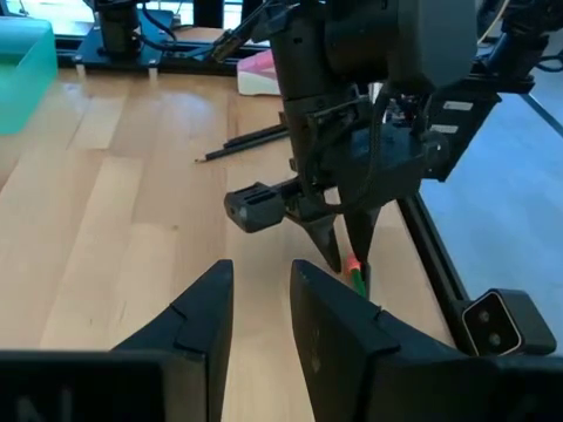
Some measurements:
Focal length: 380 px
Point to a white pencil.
This image doesn't seem to have a white pencil in it.
